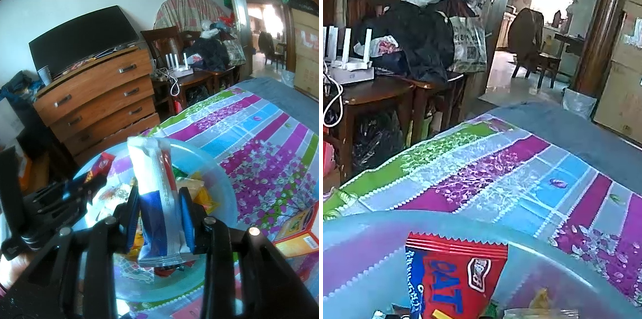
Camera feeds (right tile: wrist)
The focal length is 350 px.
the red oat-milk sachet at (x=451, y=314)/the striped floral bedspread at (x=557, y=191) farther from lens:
the striped floral bedspread
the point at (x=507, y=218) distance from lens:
549mm
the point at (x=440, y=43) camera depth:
1713mm
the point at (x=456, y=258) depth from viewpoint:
121mm
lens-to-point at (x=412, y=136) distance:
1624mm
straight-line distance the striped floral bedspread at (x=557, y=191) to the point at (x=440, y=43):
1275mm
